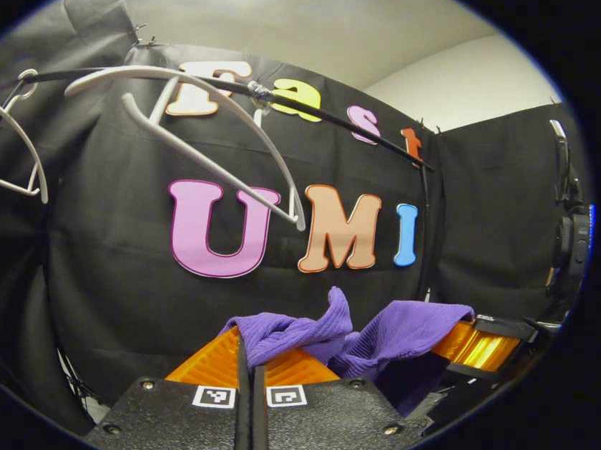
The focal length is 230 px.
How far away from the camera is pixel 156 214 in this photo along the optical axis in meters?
0.48

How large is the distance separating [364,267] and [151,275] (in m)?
0.64

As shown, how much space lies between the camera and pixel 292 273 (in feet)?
2.09

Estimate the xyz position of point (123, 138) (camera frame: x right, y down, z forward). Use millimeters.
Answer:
(-473, -279, 445)

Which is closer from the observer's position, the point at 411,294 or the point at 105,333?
the point at 105,333

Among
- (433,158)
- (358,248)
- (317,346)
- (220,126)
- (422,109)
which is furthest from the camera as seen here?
(422,109)

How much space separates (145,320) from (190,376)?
0.53 m

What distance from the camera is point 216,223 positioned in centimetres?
55.8

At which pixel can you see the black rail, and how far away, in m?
(338, 120), 0.333 m

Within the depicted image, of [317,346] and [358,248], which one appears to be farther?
[358,248]

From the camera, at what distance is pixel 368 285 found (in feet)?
2.47

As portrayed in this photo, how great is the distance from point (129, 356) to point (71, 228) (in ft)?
1.35

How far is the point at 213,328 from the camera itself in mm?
518

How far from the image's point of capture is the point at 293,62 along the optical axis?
165.8cm

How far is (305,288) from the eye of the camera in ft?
2.13

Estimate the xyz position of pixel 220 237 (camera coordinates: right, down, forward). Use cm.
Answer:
(-20.6, 3.8, 56.0)

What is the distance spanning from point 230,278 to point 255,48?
7.078 feet

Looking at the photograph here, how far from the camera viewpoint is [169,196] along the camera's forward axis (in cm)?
50.4

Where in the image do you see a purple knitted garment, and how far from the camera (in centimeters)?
(310, 334), 11.5 centimeters
